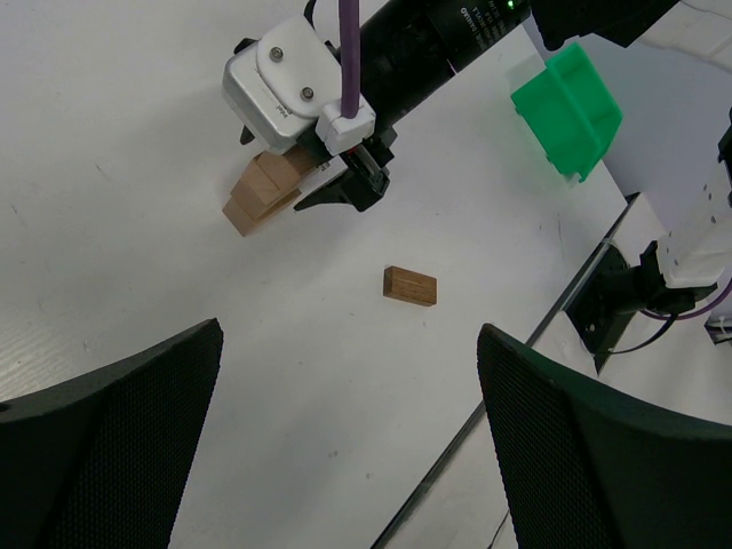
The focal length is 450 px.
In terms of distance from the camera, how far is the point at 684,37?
0.231m

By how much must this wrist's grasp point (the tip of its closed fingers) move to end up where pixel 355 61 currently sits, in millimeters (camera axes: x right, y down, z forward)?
(2, -114, 49)

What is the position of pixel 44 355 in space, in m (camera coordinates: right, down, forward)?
(-0.215, 0.052, 0.297)

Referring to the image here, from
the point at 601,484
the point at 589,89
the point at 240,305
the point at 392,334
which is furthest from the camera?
the point at 589,89

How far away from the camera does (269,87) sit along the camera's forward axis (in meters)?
0.195

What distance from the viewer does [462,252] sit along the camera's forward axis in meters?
0.537

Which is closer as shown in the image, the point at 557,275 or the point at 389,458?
the point at 389,458

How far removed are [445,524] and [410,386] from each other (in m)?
0.133

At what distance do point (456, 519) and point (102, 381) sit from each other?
426 millimetres

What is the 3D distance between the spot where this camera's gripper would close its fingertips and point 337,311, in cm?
27.8

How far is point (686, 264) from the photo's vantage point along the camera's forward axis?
49.2cm

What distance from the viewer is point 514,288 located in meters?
0.572

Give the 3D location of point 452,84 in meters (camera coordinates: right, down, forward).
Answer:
(0.121, -0.265, 0.612)

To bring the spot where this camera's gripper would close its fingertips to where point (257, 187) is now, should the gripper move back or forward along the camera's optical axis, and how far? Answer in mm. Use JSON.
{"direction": "forward", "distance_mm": 184}

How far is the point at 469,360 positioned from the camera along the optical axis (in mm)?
500

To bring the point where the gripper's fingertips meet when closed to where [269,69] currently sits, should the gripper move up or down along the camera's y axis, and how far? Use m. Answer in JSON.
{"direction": "up", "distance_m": 0.109}

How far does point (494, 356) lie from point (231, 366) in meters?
0.278

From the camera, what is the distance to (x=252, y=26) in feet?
1.497

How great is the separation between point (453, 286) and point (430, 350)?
8.6 centimetres

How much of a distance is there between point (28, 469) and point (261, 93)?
0.168 m

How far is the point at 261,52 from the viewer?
0.192 m

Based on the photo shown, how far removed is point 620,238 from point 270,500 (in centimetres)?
68.1

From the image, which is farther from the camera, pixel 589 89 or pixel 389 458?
pixel 589 89

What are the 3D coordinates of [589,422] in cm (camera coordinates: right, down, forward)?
(3.8, 2.4, 7.4)

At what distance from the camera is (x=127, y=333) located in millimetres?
327

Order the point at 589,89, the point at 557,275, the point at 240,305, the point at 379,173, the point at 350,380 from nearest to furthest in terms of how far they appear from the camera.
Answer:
the point at 379,173, the point at 240,305, the point at 350,380, the point at 557,275, the point at 589,89

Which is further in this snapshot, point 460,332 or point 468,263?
point 468,263
